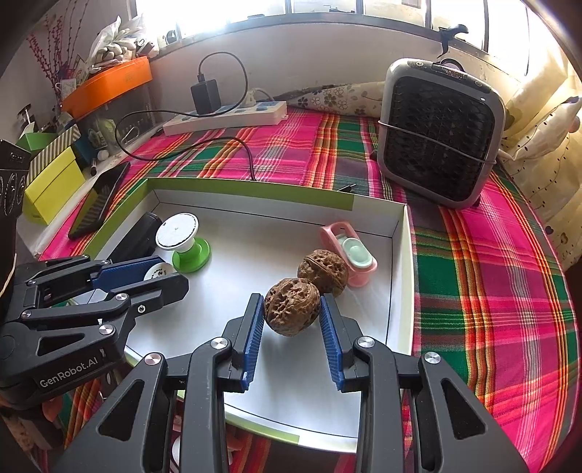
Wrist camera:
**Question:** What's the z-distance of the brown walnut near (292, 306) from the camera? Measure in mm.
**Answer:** 103mm.

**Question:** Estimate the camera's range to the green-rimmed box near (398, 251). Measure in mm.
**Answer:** 135mm.

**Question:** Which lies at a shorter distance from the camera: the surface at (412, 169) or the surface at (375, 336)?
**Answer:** The surface at (375, 336).

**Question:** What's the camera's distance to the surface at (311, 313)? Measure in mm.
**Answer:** 107mm.

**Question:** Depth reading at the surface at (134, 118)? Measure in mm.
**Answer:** 407mm.

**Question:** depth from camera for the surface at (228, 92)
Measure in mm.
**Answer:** 419mm.

